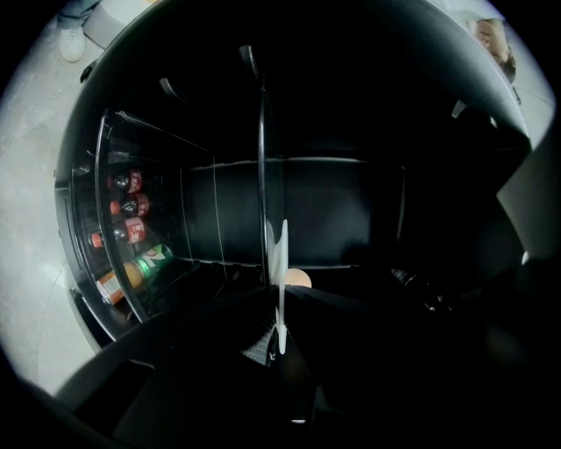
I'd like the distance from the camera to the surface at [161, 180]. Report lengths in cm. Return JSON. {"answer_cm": 32.4}
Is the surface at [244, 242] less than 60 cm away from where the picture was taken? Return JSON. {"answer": true}
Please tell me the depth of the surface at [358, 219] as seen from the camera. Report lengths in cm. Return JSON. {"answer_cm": 30.5}
